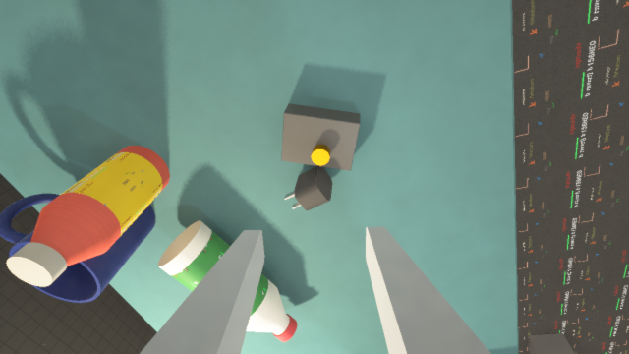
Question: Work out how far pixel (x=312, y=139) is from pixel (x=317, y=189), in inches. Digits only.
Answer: 1.7

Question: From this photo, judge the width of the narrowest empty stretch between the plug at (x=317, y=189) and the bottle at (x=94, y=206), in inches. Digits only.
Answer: 5.0

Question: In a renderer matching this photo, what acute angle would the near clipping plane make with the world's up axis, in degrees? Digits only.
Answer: 57

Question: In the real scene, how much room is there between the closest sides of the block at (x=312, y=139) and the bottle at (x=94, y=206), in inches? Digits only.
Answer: 5.0

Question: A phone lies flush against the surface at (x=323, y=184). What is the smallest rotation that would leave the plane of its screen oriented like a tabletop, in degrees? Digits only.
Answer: 89

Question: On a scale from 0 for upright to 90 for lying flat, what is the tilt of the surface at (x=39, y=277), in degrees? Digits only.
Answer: 90

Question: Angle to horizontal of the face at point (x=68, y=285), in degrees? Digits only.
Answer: 90

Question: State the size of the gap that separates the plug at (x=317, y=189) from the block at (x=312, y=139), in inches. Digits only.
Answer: 0.3

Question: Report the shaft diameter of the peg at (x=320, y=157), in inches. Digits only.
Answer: 0.6

